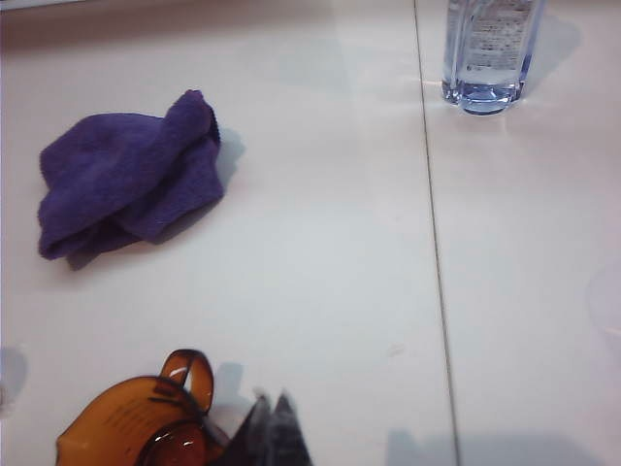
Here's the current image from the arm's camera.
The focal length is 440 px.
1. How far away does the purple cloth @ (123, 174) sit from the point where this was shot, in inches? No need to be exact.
Relative to the camera, the purple cloth @ (123, 174) sits at a depth of 11in.
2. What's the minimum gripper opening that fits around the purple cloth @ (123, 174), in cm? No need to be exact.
The purple cloth @ (123, 174) is approximately 12cm in width.
